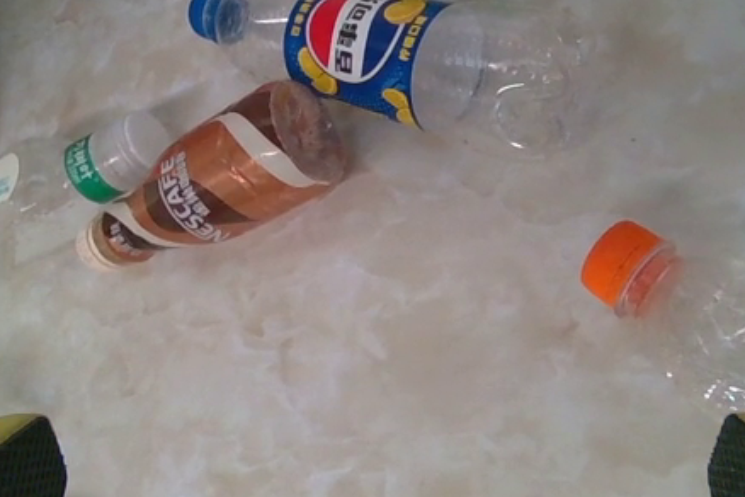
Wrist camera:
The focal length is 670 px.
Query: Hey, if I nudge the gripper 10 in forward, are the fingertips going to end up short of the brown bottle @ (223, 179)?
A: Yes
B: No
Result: B
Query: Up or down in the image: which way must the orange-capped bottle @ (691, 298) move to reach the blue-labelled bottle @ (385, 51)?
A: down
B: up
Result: B
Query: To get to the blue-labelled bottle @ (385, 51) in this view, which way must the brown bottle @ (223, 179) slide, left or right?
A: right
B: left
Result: A
